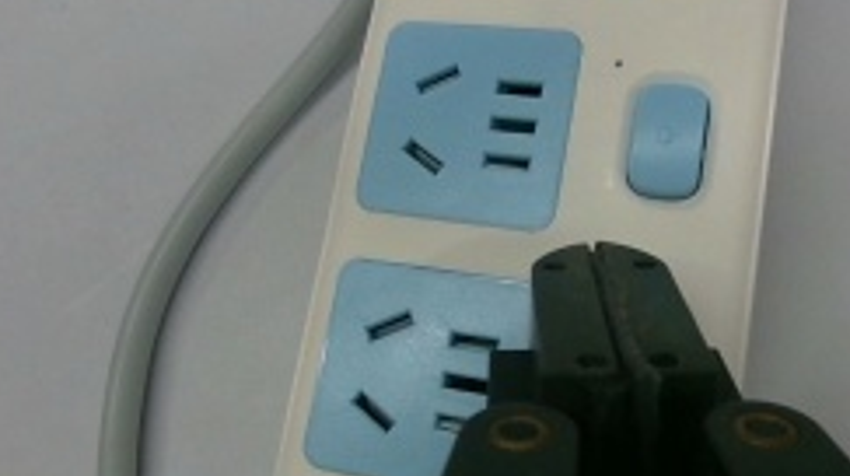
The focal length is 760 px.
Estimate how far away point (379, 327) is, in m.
0.12
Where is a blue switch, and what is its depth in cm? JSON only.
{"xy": [673, 110], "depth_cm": 11.7}
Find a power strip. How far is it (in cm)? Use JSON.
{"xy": [561, 124], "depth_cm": 12.3}
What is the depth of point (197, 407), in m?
0.16
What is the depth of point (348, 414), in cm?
12.0
